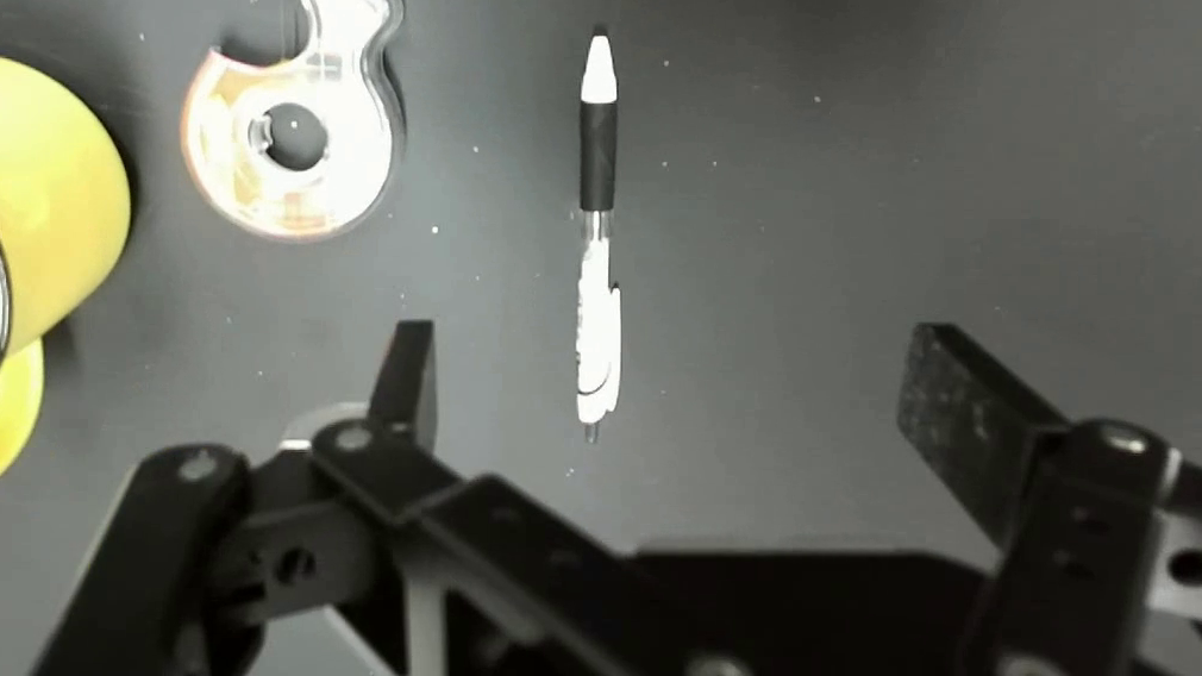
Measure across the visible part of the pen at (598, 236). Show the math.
True span ≈ 14.0 cm
Edge pixels: (598, 33), (598, 433)
Span in the image = 433 - 33 = 400 px
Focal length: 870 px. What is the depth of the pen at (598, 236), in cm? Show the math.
Depth = focal length × true span / span in the image = 870 × 14.0 / 400 = 30.4 cm
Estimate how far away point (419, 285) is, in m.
0.296
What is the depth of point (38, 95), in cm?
25.3
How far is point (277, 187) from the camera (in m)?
0.269
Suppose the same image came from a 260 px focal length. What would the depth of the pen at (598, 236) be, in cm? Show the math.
Depth = focal length × true span / span in the image = 260 × 14.0 / 400 = 9.1 cm
